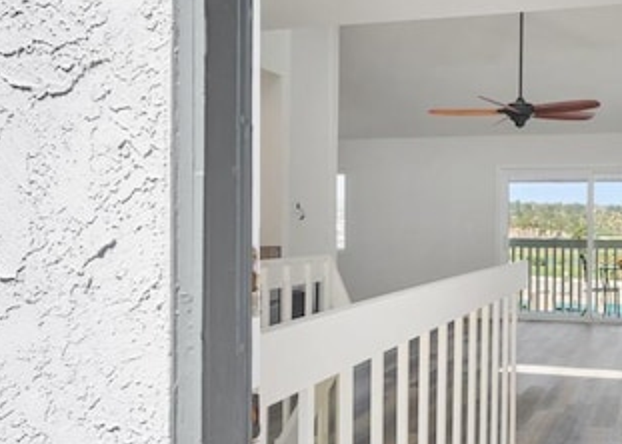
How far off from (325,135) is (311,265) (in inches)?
72.9

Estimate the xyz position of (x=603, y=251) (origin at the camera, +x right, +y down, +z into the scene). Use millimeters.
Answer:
(3559, 356, 8632)

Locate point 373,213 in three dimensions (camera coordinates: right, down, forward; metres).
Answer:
(0.84, -0.12, 9.89)

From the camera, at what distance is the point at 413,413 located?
160 inches

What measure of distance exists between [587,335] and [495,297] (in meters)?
5.04

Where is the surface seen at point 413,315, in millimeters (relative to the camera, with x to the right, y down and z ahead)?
(291, 263, 2082)

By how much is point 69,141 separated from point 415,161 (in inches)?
355

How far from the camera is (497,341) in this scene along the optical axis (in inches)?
128

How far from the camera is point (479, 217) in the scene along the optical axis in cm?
927

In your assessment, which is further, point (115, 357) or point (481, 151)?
point (481, 151)

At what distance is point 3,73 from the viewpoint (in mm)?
834

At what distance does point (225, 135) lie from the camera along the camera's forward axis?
78 cm

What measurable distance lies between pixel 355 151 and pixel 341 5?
6.43 m

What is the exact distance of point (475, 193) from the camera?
9.32 metres

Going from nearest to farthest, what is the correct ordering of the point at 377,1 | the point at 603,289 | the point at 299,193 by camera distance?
the point at 377,1
the point at 299,193
the point at 603,289

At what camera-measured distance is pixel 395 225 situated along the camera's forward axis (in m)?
9.75

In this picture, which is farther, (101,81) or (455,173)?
(455,173)

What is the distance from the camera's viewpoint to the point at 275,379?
1.36m

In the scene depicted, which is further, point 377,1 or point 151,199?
point 377,1

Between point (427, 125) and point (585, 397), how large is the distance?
4.99 meters

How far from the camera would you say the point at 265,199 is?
6163 millimetres

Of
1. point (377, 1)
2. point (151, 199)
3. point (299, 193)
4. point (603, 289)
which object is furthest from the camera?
point (603, 289)

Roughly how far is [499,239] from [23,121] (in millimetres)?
8704
